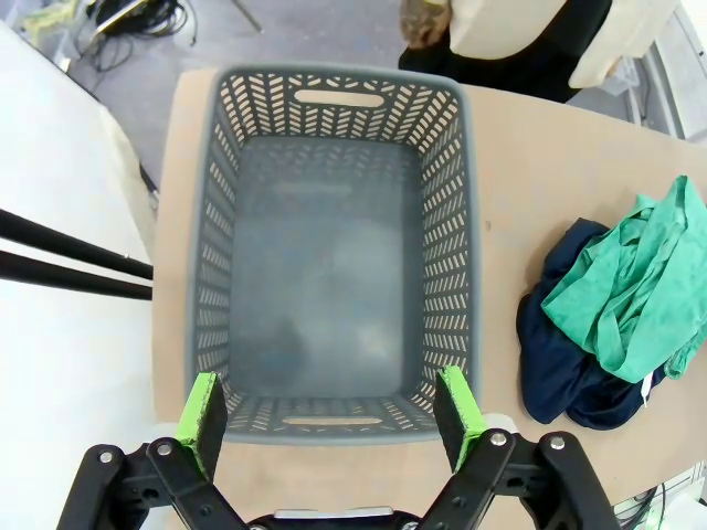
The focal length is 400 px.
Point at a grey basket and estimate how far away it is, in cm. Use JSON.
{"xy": [335, 286], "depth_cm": 41.5}
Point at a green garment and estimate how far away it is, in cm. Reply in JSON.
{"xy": [630, 300], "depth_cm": 37.2}
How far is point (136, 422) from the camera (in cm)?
72.4
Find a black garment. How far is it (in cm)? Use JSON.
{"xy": [538, 71], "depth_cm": 60.4}
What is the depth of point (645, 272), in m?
0.364
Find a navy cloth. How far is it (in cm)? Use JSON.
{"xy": [563, 378], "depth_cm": 39.4}
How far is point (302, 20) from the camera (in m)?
1.406
